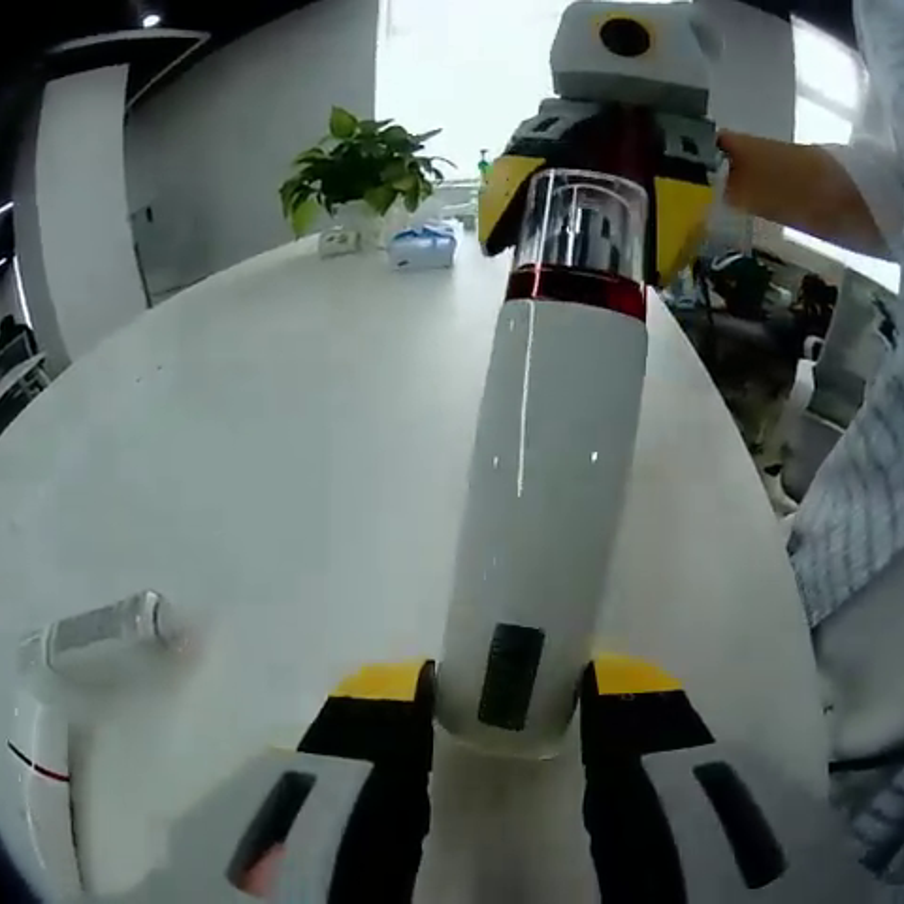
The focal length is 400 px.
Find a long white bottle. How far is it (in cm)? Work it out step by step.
Pixel: (543, 473)
Edge pixels: (475, 448), (629, 474)
Size in the image = sqrt((629 - 475)**2 + (474 - 448)**2) = 156 px
Real size ~ 3.6 cm
Depth = focal length * real size / size in the image = 400 * 3.6 / 156 = 9.2 cm
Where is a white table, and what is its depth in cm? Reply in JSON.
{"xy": [253, 434], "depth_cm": 23.2}
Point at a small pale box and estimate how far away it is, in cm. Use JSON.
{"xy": [422, 242], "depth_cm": 53.7}
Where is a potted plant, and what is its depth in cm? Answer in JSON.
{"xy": [362, 172], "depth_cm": 64.1}
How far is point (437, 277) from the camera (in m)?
0.515
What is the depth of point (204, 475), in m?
0.201
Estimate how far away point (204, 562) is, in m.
0.154
